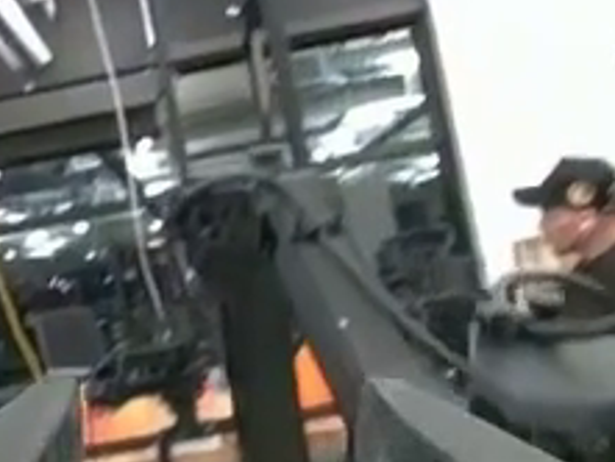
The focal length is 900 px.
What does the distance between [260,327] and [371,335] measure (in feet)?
0.44

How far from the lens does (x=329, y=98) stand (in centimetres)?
483.4

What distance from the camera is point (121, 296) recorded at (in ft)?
15.37

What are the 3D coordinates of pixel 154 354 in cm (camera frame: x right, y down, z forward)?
(-36.5, 29.3, 209.7)

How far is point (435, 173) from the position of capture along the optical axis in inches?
188.09

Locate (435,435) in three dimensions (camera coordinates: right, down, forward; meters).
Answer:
(0.012, 0.020, 0.089)

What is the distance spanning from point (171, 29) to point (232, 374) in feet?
14.16

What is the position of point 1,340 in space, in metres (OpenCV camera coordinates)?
(-1.637, 0.587, 4.614)

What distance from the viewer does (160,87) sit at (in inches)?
184.99

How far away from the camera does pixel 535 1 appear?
4.60 m

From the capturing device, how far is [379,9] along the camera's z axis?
482.0 cm

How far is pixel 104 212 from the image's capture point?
15.417ft

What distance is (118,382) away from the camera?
2061mm

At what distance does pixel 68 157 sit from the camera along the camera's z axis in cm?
469.2
